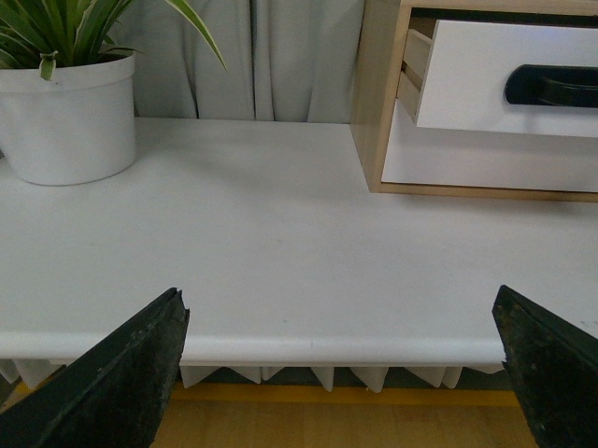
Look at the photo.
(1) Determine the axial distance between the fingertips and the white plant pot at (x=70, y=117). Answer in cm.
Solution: Roughly 32.5 cm ahead of the tips.
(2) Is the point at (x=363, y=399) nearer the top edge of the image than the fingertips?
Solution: No.
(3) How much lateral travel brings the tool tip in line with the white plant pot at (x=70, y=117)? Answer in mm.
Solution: I'd say 254 mm to the left.
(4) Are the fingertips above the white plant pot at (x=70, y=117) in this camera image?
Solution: No.
